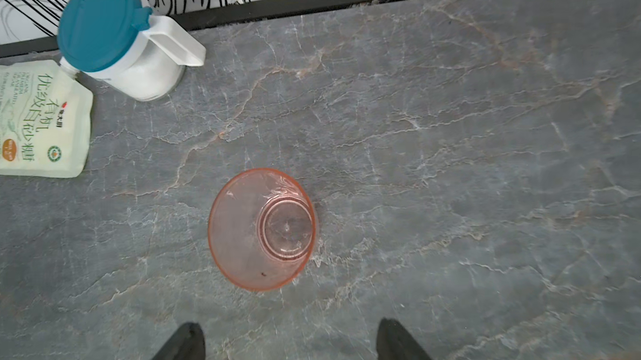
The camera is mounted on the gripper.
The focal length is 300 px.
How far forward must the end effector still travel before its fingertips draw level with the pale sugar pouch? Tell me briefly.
Around 288 millimetres forward.
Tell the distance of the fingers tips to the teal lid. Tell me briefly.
My estimate: 284 millimetres.
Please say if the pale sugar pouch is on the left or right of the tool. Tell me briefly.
Left, judging by the image.
